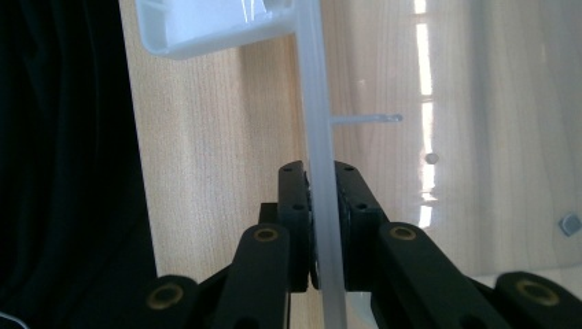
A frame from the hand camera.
What's the distance from my viewpoint to the surface at (295,278), in cm? Return JSON.

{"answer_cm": 7.1}

What's the distance from my viewpoint to the box @ (315,88), in cm? Return JSON.

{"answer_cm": 5.9}

What's the distance from my viewpoint to the surface at (398,232), in cm? Return JSON.

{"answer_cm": 6.6}

What's the distance from my viewpoint to the surface at (262,166), in cm? Return JSON.

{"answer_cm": 16.2}

What's the distance from my viewpoint to the surface at (218,22), in cm? Return JSON.

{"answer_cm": 8.0}

What's the distance from my viewpoint to the surface at (383,252), in cm? Return JSON.

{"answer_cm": 6.2}

